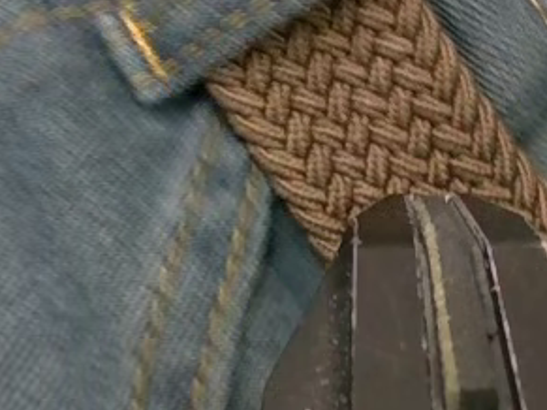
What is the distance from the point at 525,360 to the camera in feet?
0.195

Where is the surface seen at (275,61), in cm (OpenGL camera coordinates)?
(0.0, 1.9, -9.7)

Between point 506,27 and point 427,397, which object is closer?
point 427,397

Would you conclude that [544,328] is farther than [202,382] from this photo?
No

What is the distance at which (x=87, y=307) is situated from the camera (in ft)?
0.279

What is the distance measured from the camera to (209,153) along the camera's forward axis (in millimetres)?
97

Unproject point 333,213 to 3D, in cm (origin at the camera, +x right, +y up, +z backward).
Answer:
(0.8, -0.1, -9.3)

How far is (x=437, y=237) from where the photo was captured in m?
0.074

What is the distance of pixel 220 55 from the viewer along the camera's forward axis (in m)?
0.094

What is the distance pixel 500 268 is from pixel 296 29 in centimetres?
4.5

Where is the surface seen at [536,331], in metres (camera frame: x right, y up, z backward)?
(0.023, -0.011, -0.062)

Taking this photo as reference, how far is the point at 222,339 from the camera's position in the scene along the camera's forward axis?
88 millimetres

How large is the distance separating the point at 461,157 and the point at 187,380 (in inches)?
1.72

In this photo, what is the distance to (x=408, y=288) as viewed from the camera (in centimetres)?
6.8

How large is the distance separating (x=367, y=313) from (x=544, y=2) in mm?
61

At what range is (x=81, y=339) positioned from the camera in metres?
0.083

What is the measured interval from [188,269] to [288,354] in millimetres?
27

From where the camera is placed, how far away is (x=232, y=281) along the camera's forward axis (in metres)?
0.091

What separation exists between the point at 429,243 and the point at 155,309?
0.107ft

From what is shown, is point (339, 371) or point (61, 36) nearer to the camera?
point (339, 371)
